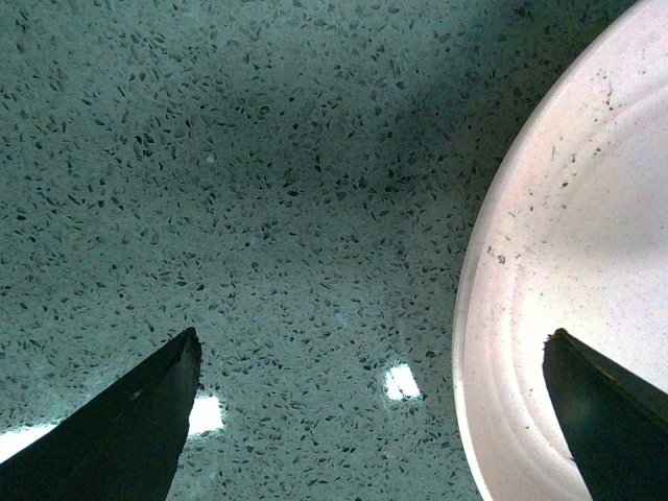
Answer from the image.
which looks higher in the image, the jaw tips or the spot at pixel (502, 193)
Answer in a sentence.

In the image, the spot at pixel (502, 193) appears higher than the jaw tips.

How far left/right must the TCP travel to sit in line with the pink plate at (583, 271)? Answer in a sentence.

I need to move sideways to line up with the pink plate at (583, 271), and the move is 7.6 centimetres right.

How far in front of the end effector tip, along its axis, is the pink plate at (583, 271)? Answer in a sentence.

To be level with the pink plate at (583, 271), the gripper must still advance 4.2 centimetres.

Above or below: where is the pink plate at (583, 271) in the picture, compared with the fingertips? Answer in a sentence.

The pink plate at (583, 271) appears above the fingertips in the picture.

